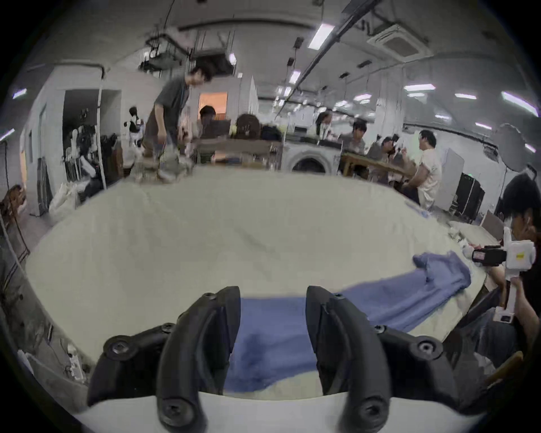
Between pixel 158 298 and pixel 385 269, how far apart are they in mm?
480

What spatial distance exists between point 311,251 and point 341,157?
1.443 metres

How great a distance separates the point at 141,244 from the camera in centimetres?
29.5

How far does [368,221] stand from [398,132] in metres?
7.156

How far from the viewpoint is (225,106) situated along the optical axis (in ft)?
16.341

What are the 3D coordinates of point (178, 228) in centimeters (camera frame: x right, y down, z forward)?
(-23.7, 3.0, 37.0)

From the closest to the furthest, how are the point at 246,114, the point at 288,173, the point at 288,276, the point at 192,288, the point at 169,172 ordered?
the point at 192,288 → the point at 288,276 → the point at 169,172 → the point at 288,173 → the point at 246,114

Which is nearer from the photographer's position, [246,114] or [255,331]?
[255,331]

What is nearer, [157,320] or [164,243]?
[157,320]

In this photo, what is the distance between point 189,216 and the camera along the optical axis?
429 millimetres

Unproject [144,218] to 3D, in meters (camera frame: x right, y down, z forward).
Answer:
(-0.375, 0.004, 0.385)

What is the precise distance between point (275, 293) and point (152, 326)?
209 millimetres

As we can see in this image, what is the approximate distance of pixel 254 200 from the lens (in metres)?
0.575

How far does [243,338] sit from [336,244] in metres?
0.314

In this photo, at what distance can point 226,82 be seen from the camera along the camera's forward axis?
14.655 feet

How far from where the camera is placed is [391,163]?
1866mm

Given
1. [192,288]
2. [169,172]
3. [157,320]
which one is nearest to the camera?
[157,320]

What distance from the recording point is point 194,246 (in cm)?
32.7

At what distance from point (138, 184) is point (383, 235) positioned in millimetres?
1069

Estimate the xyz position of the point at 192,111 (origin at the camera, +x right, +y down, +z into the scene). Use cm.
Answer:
(-297.9, -404.2, 482.1)

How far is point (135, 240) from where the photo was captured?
11.86 inches

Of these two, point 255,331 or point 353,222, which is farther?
point 353,222

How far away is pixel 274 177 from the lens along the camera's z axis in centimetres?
90.8
